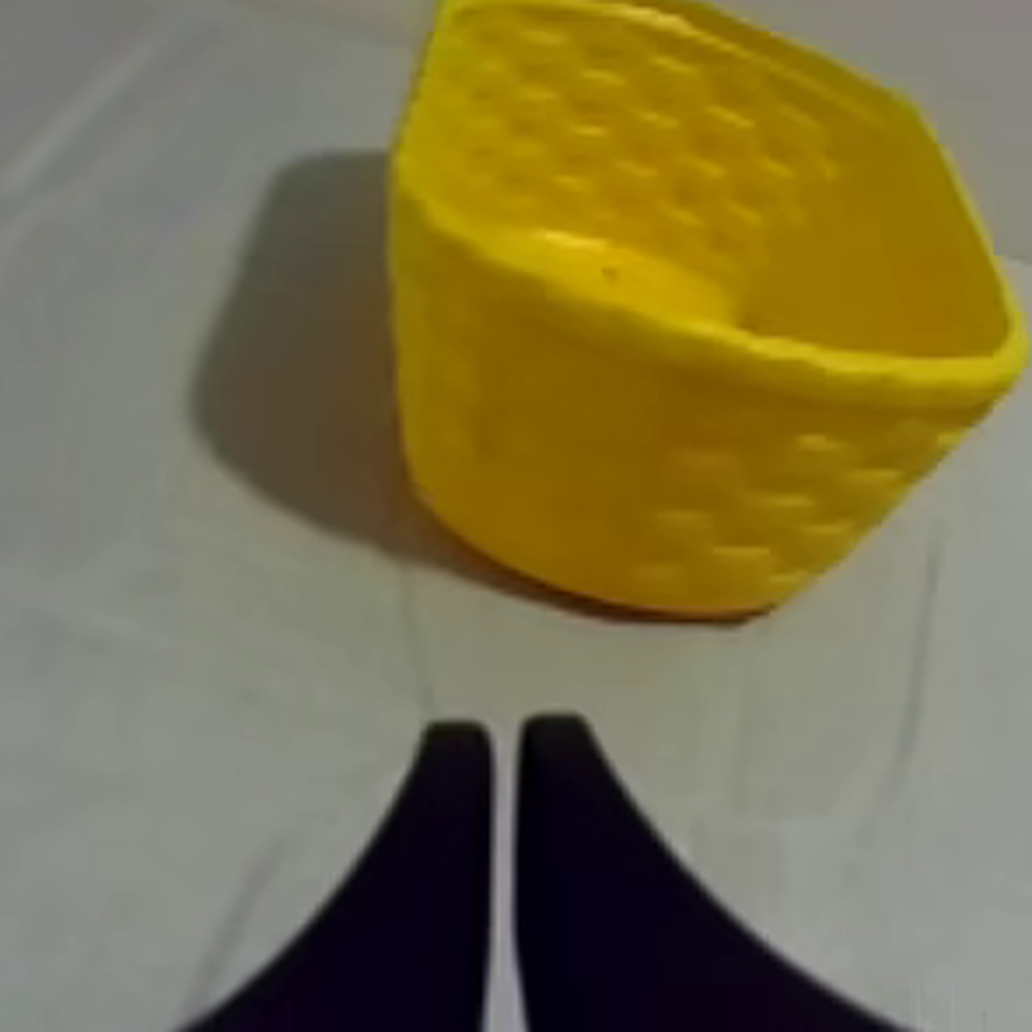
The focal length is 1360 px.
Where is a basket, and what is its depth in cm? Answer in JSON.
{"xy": [729, 243], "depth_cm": 54.5}
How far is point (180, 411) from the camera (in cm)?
42.4
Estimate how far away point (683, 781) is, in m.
0.366
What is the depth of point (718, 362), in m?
0.325
